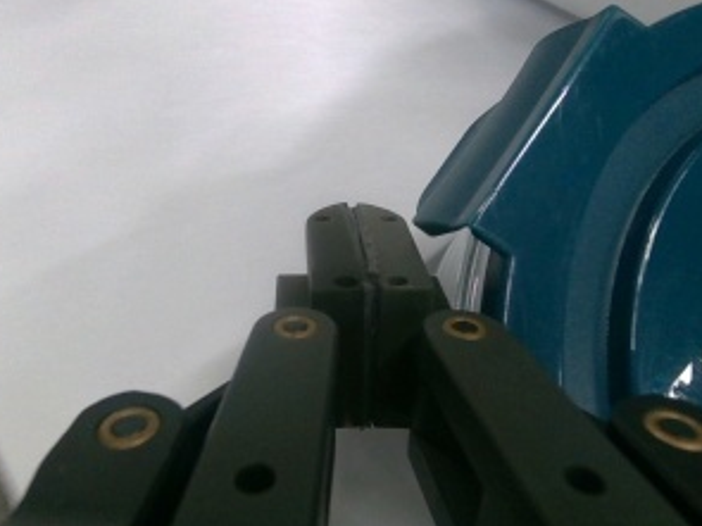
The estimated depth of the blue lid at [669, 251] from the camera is 10cm.
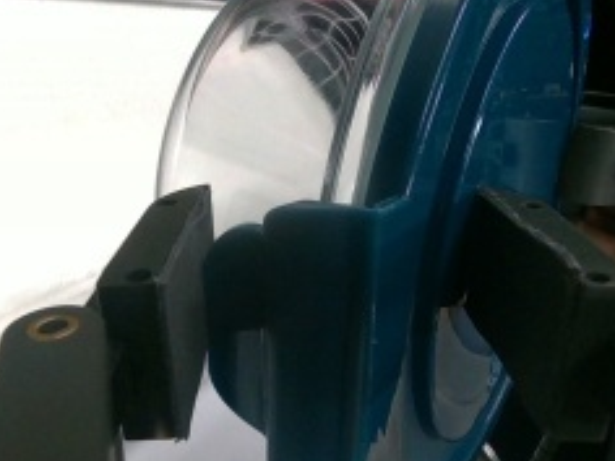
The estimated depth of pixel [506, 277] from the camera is 10cm.
